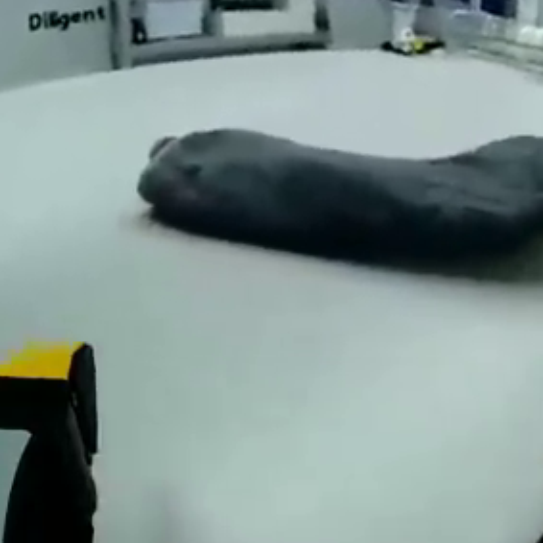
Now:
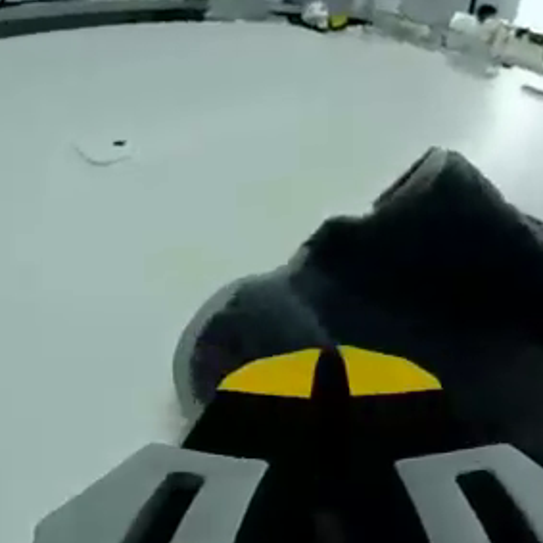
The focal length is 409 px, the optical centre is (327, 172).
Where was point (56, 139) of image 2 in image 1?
[137, 118]
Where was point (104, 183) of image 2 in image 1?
[148, 134]
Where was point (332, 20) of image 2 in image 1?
[415, 44]
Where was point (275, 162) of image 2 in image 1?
[247, 128]
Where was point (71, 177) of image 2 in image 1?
[134, 132]
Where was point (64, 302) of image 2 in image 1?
[102, 166]
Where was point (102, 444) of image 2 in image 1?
[84, 196]
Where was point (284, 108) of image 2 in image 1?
[290, 104]
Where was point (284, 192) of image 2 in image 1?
hidden
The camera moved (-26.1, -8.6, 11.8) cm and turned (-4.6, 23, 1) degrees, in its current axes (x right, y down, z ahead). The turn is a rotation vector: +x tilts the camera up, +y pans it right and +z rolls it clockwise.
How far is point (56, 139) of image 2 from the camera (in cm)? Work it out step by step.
Match in image 1: (137, 118)
Lens distortion: too large to triangulate
Depth ≈ 27.7 cm
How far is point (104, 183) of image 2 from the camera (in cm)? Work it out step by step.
Match in image 1: (148, 134)
Lens distortion: too large to triangulate
Depth ≈ 23.8 cm
